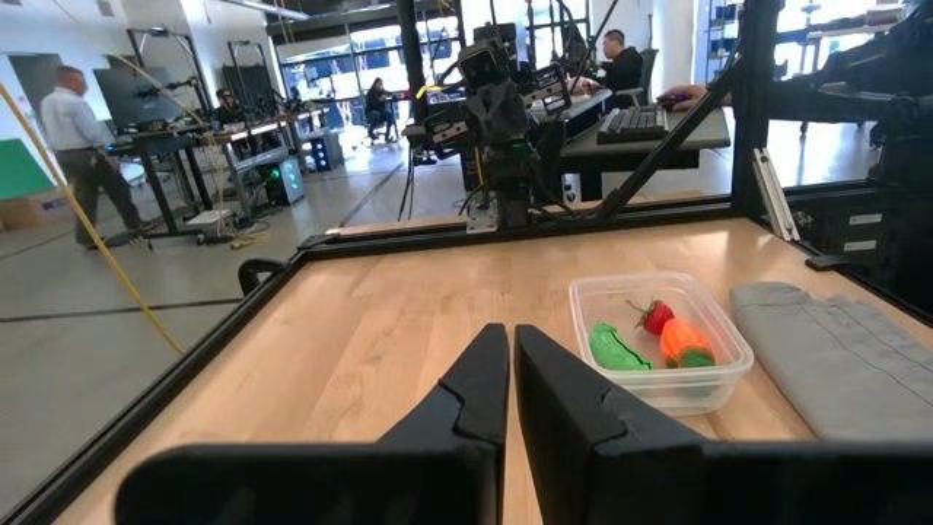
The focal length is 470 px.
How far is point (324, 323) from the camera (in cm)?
58.7
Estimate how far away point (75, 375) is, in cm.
225.3
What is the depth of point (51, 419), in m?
1.937
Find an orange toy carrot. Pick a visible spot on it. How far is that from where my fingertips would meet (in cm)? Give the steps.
Where the fingertips would meet: pixel (514, 349), depth ≈ 11.0 cm
Orange toy carrot: pixel (685, 347), depth ≈ 39.0 cm
Forward = object depth − fingertip depth = 39.0 − 11.0 = 28.0 cm
Right of the fingertips ≈ 16.9 cm
Down from the fingertips ≈ 4.8 cm
Distance = √(forward² + right² + down²) = √(28.0² + 16.9² + 4.8²) = 33.1 cm
